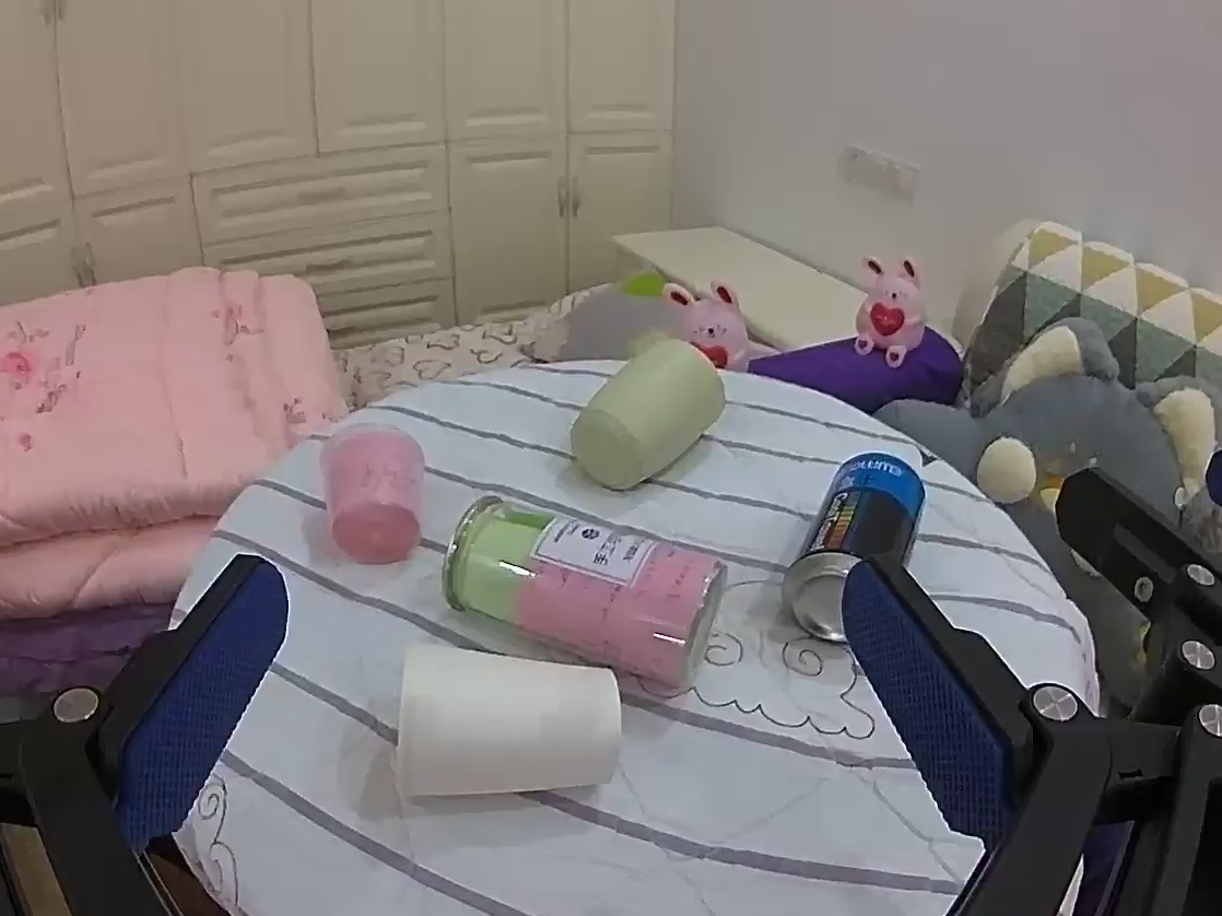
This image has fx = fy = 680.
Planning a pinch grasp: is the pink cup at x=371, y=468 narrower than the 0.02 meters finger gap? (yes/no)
No
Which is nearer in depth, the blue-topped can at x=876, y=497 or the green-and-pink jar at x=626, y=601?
The green-and-pink jar
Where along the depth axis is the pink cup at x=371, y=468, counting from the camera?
Approx. 0.388 meters
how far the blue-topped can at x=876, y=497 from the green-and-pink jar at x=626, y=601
Approx. 0.160 meters
